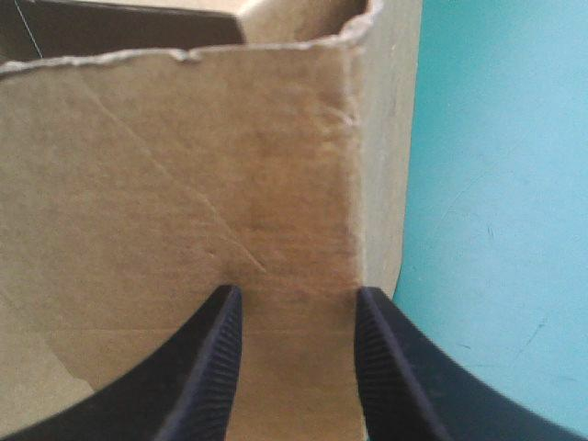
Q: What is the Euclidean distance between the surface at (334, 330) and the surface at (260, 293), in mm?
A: Roughly 24 millimeters in a straight line.
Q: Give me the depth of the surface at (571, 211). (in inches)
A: It's roughly 9.7 inches from the lens.
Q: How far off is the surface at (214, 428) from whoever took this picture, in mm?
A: 91 millimeters.
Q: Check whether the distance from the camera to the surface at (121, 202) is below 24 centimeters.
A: Yes
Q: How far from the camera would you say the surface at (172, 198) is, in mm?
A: That's 110 millimeters.
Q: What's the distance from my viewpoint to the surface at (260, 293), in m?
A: 0.124 meters.
